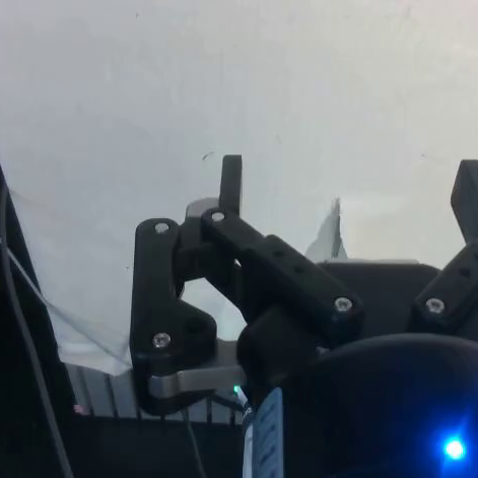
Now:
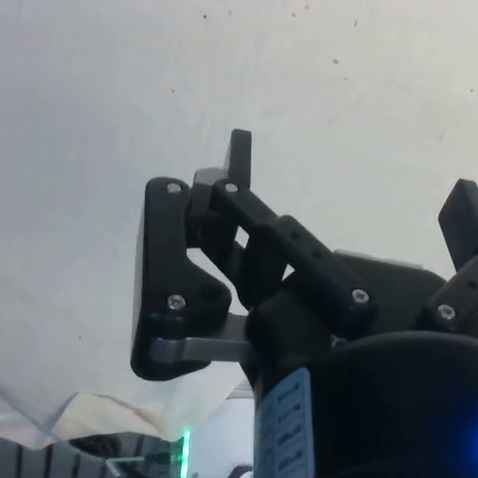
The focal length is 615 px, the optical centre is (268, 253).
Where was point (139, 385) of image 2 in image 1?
hidden
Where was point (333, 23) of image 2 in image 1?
out of view
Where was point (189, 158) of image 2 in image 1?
[170, 79]
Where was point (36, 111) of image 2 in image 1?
[29, 55]
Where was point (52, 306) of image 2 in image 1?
[95, 240]
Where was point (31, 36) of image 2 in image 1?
out of view
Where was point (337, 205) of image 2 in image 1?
[322, 104]
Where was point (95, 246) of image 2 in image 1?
[114, 177]
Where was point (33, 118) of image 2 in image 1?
[29, 62]
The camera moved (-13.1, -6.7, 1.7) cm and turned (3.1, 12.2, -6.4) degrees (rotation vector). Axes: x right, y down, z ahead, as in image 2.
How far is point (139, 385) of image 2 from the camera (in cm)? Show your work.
In image 1: hidden, so can't triangulate
Depth ≈ 77.6 cm
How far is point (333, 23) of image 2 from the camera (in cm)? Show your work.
In image 1: out of view, so can't triangulate
Depth ≈ 47.9 cm
